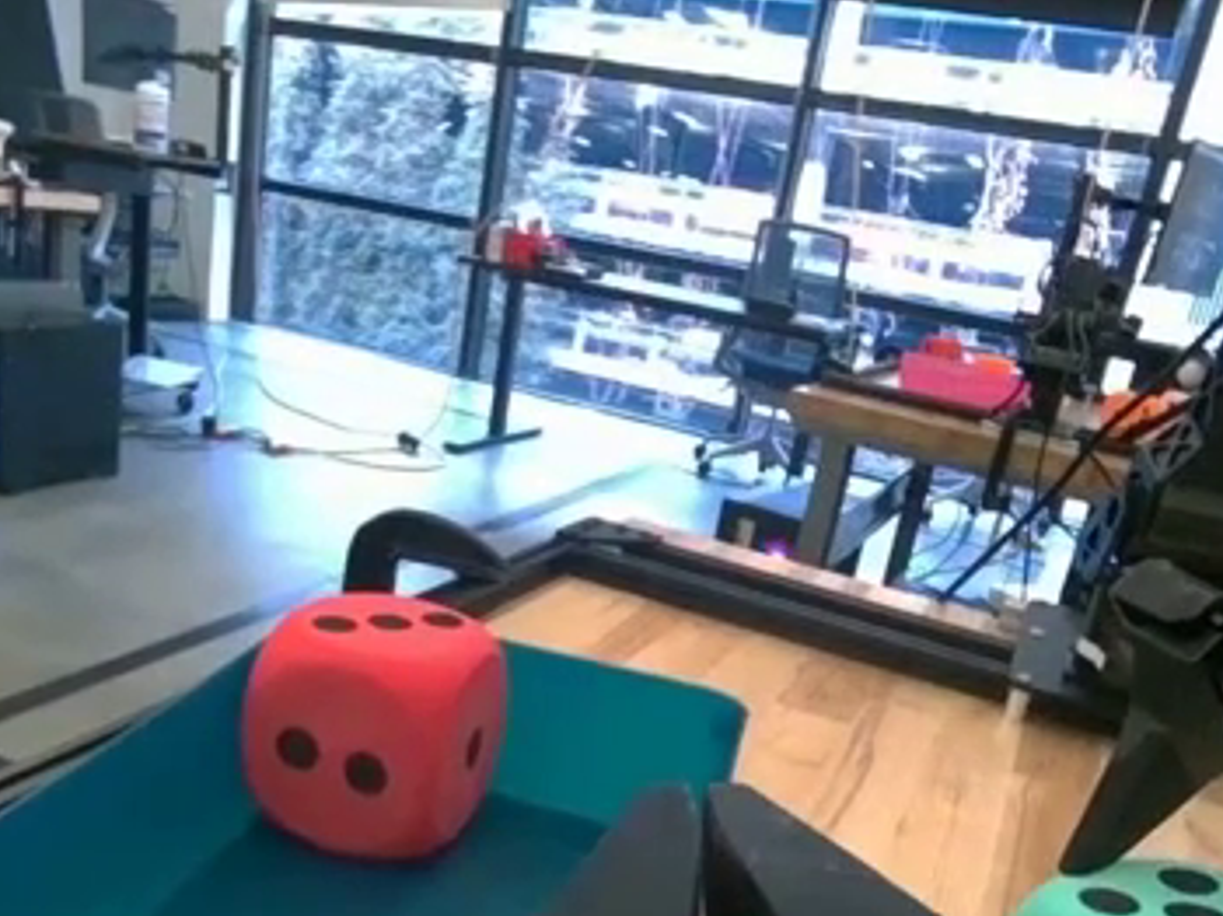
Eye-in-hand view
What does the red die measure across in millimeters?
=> It measures about 98 mm.
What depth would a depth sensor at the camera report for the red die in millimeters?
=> It's 396 mm away.
